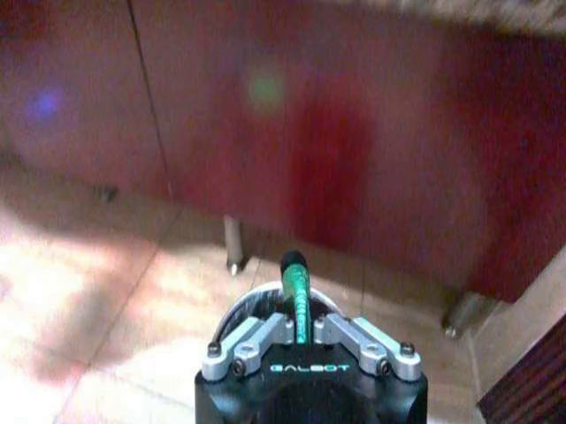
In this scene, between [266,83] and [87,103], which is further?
[87,103]

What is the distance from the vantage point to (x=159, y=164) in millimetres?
640

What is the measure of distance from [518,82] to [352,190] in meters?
0.266

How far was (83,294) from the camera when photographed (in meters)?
0.750

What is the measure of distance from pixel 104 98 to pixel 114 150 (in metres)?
0.103

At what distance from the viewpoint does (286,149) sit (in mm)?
536

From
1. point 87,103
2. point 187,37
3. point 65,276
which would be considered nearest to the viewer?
point 187,37

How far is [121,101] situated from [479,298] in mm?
858

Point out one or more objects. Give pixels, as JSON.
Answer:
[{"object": "green tube", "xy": [296, 296]}]

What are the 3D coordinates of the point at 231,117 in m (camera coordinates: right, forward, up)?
(-0.098, 0.529, 0.140)

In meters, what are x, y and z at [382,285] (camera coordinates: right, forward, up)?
(0.284, 0.833, -0.147)

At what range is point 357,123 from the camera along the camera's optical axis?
1.559ft

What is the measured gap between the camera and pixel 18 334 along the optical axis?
683mm

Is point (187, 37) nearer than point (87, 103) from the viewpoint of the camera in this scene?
Yes

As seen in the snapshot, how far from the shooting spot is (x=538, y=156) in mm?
430

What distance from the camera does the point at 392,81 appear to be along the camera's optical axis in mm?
427

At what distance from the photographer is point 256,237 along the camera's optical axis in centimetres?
89.4

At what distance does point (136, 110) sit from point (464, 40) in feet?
1.881
